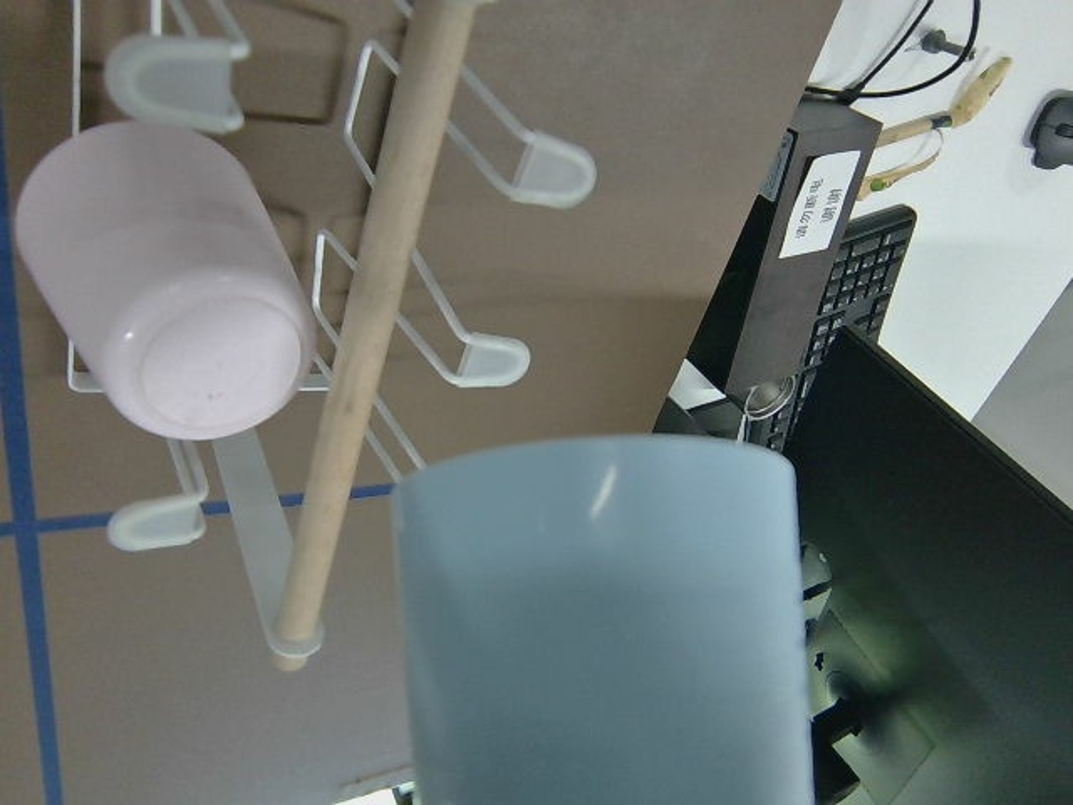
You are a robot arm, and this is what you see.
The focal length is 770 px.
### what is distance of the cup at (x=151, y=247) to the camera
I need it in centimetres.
20.2

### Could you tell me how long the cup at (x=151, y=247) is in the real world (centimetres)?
10.3

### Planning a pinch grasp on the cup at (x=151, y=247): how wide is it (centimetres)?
6.3

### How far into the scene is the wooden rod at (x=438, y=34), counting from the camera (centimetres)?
17.0

